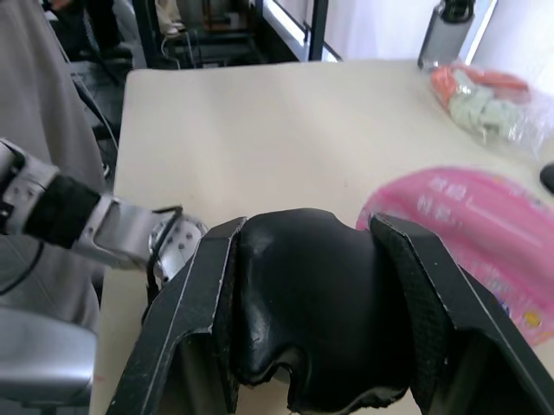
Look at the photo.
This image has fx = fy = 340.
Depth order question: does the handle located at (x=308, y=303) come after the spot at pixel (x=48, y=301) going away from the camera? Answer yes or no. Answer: No.
